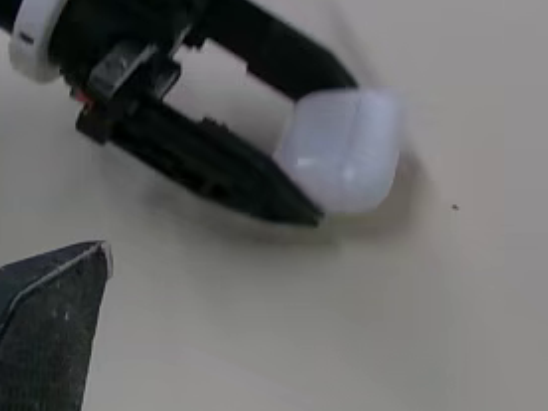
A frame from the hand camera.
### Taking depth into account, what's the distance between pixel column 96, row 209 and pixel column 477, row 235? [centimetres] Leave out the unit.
14.6

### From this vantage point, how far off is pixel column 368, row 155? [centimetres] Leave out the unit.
26.2

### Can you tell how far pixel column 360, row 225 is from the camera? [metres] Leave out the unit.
0.282

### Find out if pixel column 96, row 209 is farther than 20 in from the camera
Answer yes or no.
no

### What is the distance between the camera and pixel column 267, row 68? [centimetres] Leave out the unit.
29.2

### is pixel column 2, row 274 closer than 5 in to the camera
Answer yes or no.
yes

